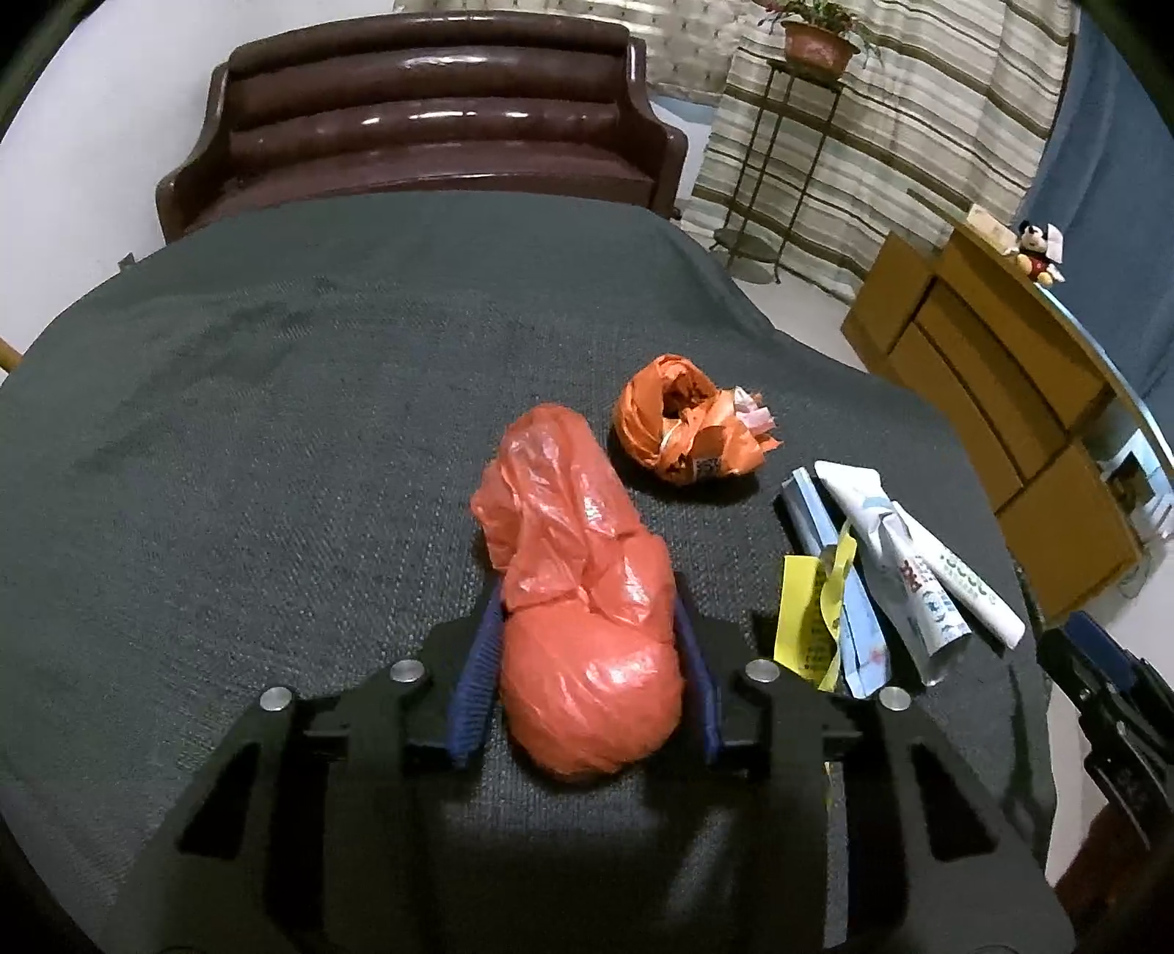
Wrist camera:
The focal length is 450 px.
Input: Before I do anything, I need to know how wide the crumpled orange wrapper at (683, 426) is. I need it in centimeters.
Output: Roughly 3.7 cm
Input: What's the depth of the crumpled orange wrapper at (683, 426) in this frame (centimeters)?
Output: Roughly 14.8 cm
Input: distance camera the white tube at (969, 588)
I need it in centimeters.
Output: Roughly 14.3 cm
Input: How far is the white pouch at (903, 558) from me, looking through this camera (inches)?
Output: Roughly 5.2 in
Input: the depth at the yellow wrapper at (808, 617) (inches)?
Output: Roughly 4.6 in
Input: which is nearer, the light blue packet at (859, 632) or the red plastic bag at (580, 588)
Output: The red plastic bag
